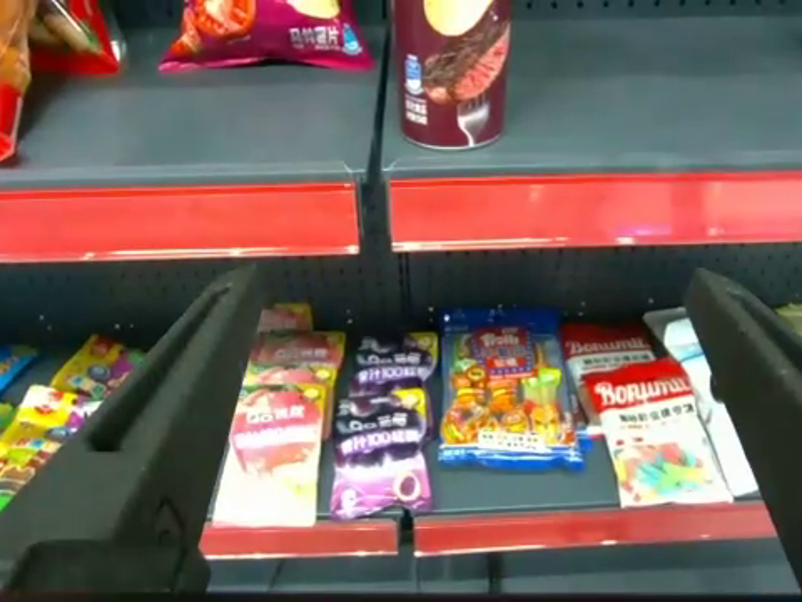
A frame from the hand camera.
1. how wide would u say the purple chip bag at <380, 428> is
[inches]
3.8in
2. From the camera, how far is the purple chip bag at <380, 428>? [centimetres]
63.8cm
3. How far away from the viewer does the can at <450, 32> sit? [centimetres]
27.5cm
